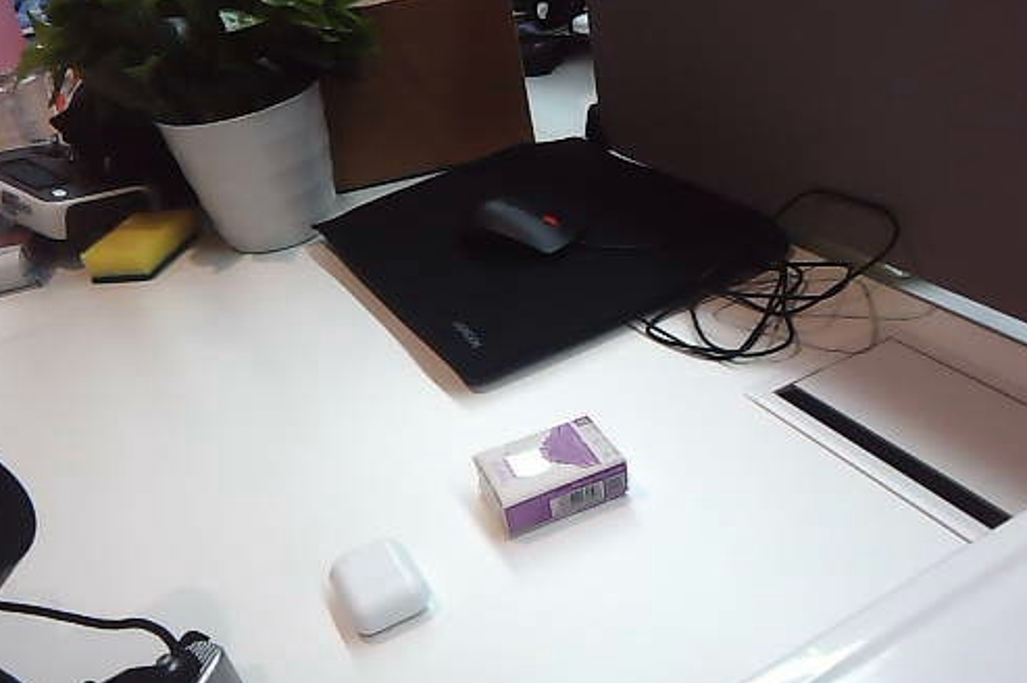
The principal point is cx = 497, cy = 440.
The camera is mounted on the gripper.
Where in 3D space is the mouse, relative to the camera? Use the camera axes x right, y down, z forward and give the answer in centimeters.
(0.8, -17.8, 76.1)
